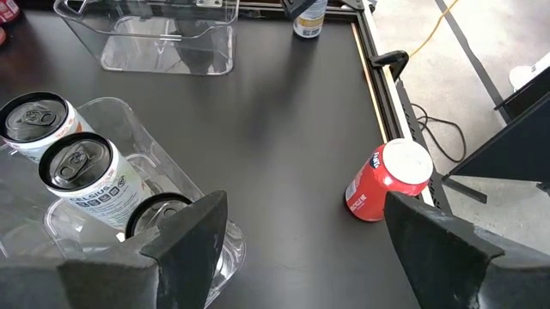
How far from the camera would you say the red Coca-Cola can near (398, 167) is, in inches? Answer in JSON.
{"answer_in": 11.2}
What left-right shift would put the TCP in line with the dark-topped can near (87, 172), in inches? Answer in JSON. Count right as positive.
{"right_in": -6.5}
Suppose you drive the end effector forward by 7 in. Would you still come up short of the dark-topped can near (87, 172)? Answer in JSON.
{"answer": false}
State the lateral offset of the red Coca-Cola can near (398, 167) with respect to the gripper tips. I need it in inches. Answer in JSON. Count right as positive.
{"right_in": 4.4}
